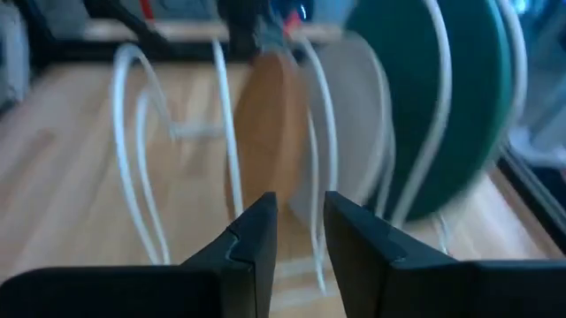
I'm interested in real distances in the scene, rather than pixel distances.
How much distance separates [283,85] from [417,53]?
0.11 m

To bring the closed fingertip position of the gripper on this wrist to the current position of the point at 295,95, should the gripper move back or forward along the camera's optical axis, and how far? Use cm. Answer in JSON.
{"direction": "forward", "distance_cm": 12.2}

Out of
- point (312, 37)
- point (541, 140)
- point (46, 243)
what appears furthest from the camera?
point (541, 140)

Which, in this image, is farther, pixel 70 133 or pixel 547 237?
pixel 70 133

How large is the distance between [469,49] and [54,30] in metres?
0.66

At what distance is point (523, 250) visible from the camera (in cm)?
32.4

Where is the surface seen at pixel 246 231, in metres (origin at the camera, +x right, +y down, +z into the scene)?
(-0.009, 0.019, 0.073)

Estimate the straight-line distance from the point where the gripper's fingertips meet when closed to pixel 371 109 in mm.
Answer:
159

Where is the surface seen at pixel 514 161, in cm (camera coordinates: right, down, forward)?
(33.0, 0.6, 40.4)

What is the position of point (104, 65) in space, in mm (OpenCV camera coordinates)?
(-346, -179, 558)

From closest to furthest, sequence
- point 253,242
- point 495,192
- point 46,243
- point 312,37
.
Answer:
point 253,242
point 46,243
point 495,192
point 312,37

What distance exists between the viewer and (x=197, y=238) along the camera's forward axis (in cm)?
31.6

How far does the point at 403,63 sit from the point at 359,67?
1.48 inches

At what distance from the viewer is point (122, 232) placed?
12.41 inches

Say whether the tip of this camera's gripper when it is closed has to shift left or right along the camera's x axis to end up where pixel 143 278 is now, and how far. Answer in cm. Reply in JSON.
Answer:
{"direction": "left", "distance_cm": 2.7}

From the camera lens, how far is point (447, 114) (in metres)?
0.21

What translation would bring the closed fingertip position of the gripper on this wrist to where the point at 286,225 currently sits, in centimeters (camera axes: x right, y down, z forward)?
(-0.6, 6.1, 22.4)

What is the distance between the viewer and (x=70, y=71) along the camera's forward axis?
54.0cm

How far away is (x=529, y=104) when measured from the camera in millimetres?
1990

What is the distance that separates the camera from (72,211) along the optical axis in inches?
13.01

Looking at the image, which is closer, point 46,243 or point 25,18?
point 46,243

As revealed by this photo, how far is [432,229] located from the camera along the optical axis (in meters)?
0.34

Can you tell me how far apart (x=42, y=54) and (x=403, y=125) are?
63.0 cm

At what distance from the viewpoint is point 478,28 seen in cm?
19.2

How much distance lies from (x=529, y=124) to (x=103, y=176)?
92.52 inches

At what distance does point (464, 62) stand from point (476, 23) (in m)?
0.03

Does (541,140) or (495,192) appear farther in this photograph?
(541,140)
